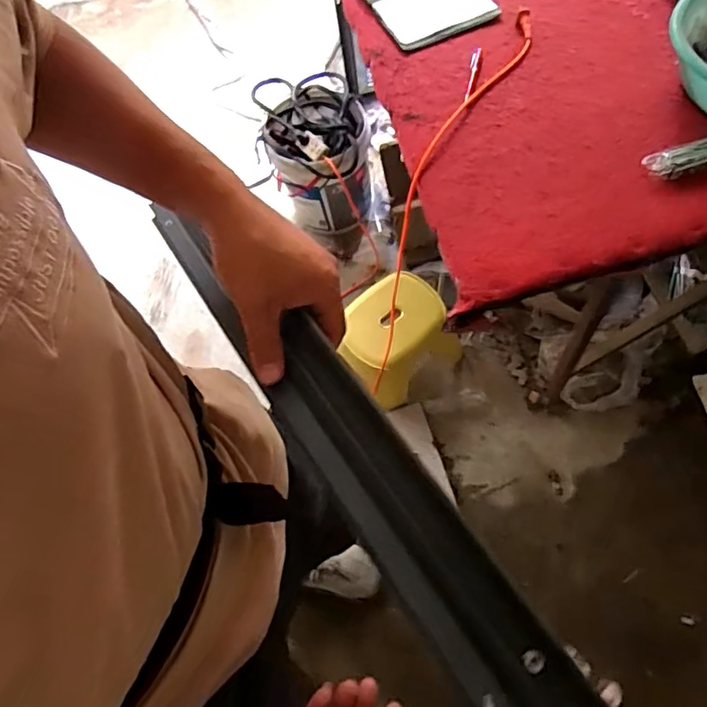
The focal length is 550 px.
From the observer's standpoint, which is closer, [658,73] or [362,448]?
[362,448]

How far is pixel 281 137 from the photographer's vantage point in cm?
151.6

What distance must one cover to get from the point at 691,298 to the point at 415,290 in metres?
0.631

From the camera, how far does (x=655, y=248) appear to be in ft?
2.429

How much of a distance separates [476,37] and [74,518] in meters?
0.981

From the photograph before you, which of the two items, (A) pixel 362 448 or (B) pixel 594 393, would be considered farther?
(B) pixel 594 393

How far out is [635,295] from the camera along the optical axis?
141.4 cm

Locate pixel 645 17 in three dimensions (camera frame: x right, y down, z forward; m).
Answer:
(0.537, -0.615, 0.888)

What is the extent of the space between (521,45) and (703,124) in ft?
1.134

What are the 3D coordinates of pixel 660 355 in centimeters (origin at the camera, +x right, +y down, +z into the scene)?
(86.0, -0.2, 147.4)

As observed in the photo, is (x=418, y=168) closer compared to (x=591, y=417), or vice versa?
(x=418, y=168)

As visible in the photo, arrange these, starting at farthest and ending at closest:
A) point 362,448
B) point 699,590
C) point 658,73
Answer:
point 699,590, point 658,73, point 362,448

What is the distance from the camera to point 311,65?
206.2 cm

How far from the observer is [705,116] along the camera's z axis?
79.3 centimetres

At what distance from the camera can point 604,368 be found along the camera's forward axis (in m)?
1.429

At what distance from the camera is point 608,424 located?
4.688ft

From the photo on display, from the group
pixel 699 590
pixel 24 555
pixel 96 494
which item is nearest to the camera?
pixel 24 555

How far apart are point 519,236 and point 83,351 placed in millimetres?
633

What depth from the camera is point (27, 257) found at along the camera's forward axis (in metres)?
0.253

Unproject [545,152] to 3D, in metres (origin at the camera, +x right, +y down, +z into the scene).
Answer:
(0.305, -0.320, 0.810)

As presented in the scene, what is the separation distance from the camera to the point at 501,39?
91.6 centimetres

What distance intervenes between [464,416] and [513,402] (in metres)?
0.142

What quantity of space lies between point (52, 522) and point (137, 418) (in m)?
0.062
